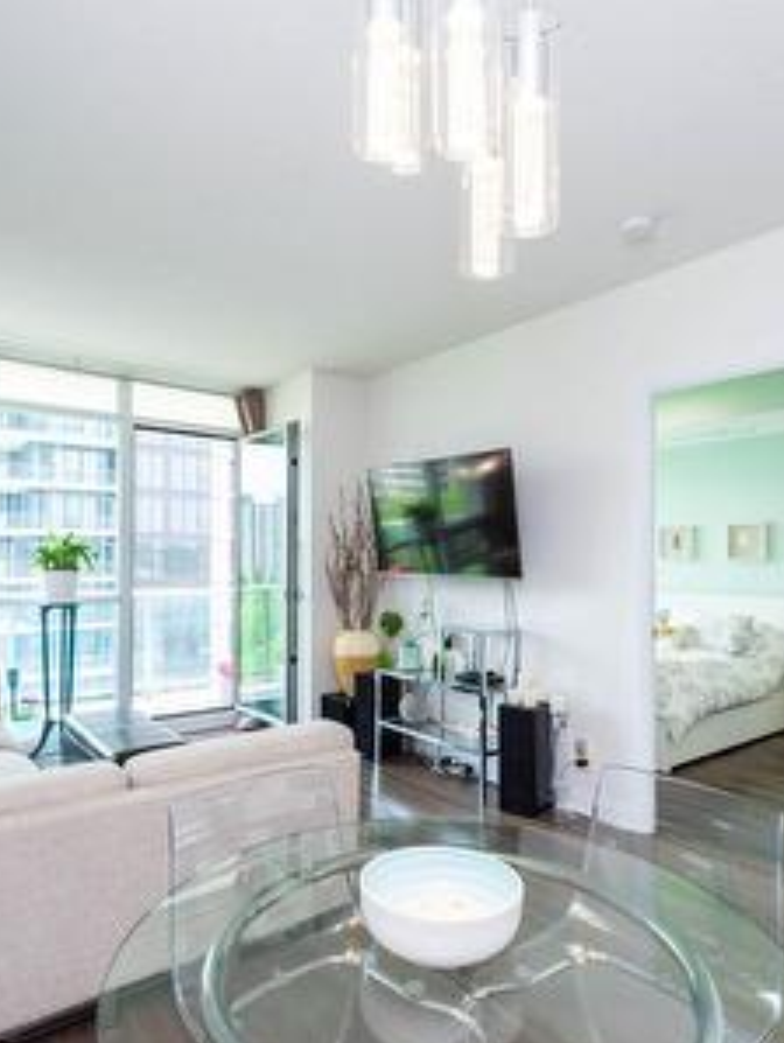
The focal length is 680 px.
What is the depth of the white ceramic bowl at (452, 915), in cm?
125.1
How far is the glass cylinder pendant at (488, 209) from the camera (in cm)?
140.4
